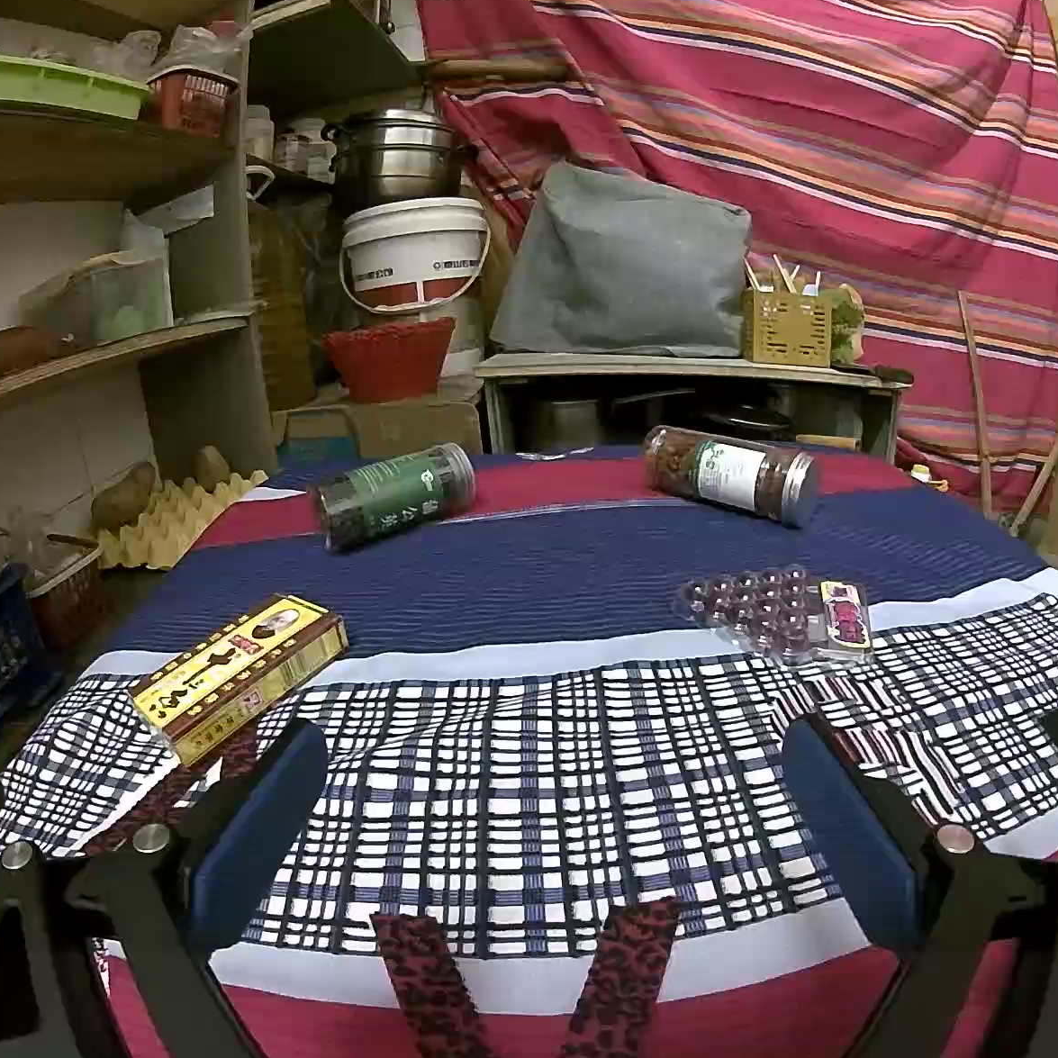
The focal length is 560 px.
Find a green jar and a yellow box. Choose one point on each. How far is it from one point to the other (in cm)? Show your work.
Green jar: pixel (395, 494), depth ≈ 42.2 cm
Yellow box: pixel (240, 677), depth ≈ 24.5 cm
Offset across the image ≈ 11.7 cm
Depth offset = 42.2 − 24.5 = 17.7 cm
Total distance = √(offset across the image² + depth offset²) = √(11.7² + 17.7²) = 21.2 cm
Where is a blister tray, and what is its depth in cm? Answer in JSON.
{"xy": [777, 609], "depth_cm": 29.5}
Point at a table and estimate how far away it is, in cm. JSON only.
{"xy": [551, 1010], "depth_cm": 12.4}
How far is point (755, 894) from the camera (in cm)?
15.4
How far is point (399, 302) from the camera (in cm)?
97.0
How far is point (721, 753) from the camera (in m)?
0.217
